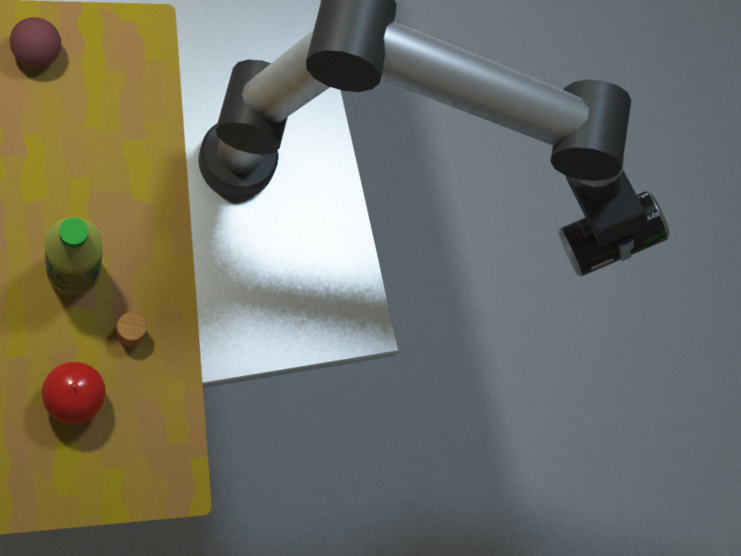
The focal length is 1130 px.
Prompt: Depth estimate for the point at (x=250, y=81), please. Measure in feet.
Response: 4.1

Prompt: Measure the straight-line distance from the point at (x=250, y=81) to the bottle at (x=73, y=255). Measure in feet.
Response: 0.9

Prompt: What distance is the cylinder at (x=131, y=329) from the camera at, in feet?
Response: 4.3

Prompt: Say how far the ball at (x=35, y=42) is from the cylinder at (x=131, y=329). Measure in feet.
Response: 1.2

